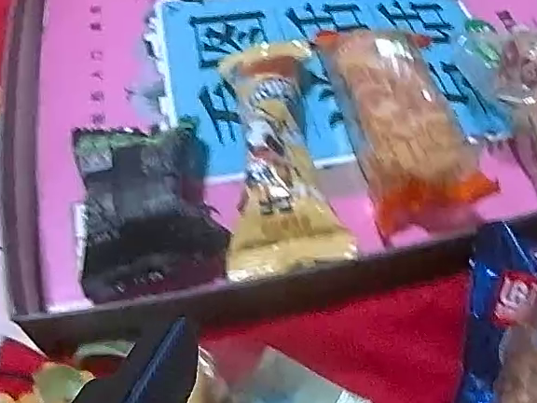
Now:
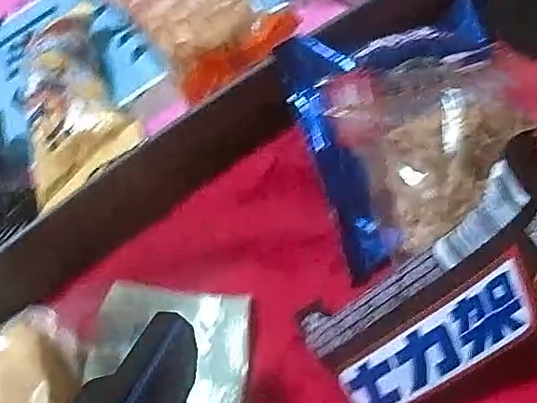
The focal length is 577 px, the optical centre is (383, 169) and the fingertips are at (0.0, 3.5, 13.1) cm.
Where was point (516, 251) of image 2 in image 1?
out of view
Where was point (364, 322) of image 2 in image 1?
out of view
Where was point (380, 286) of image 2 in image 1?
out of view
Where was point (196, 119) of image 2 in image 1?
[394, 256]
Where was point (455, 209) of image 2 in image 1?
out of view
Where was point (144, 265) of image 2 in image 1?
[296, 344]
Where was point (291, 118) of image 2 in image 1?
[459, 272]
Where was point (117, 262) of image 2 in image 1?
[273, 331]
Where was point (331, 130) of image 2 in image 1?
[491, 305]
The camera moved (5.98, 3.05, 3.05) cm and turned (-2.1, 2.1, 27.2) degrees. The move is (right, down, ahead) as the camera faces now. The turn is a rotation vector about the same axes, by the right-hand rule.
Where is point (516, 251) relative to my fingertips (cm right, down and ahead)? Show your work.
Same point in image 1: out of view, so can't triangulate
Depth ≈ 11.4 cm
Right of the camera = (x - centre x) · depth / focal length = (516 - 383) · 11.4 / 577 = 2.6 cm
Down from the camera = (y - centre y) · depth / focal length = (251 - 169) · 11.4 / 577 = 1.6 cm
From the fingertips = (right, down, depth) - fingertips = (2.6, 1.6, 11.4) - (0.0, 3.5, 13.1) = (2.6, -1.9, -1.7) cm
Between the fingers? no
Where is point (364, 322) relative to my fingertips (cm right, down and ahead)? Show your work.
Same point in image 1: out of view, so can't triangulate
Depth ≈ 12.9 cm
Right of the camera = (x - centre x) · depth / focal length = (364 - 383) · 12.9 / 577 = -0.4 cm
Down from the camera = (y - centre y) · depth / focal length = (322 - 169) · 12.9 / 577 = 3.4 cm
From the fingertips = (right, down, depth) - fingertips = (-0.4, 3.4, 12.9) - (0.0, 3.5, 13.1) = (-0.4, -0.1, -0.2) cm
Between the fingers? yes
